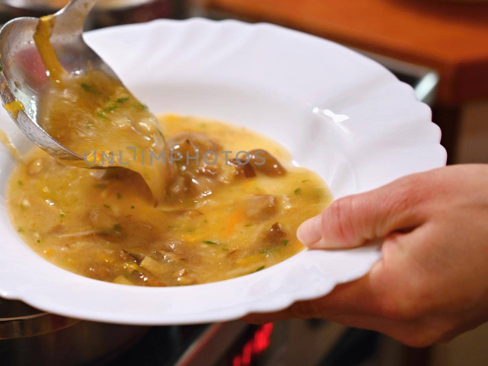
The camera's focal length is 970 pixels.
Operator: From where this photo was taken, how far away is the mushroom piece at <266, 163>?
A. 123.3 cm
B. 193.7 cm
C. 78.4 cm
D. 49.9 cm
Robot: D. 49.9 cm
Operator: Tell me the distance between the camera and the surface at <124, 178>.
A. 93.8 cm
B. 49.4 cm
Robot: B. 49.4 cm
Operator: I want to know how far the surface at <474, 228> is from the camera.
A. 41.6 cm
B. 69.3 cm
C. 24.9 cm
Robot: A. 41.6 cm
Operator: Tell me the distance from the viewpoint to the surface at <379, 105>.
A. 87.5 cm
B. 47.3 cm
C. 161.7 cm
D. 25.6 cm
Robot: B. 47.3 cm
